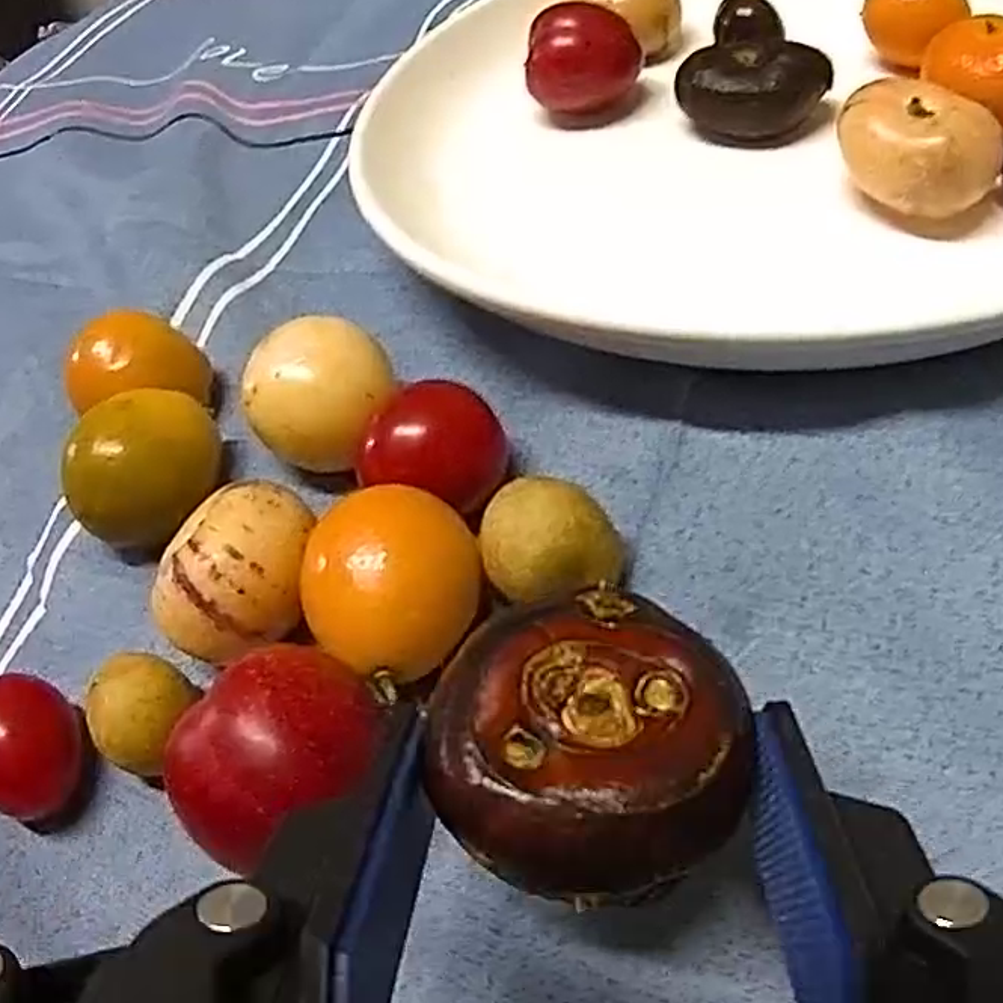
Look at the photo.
> Is the breadth of the dark purple fruit seen at column 588, row 732 smaller than 2 centimeters?
No
> How far is the round white ceramic plate seen at column 629, row 234 to the big red fruit seen at column 287, row 724?
16.8 centimeters
> Depth to the dark purple fruit seen at column 588, row 732, please.
10.7 centimeters
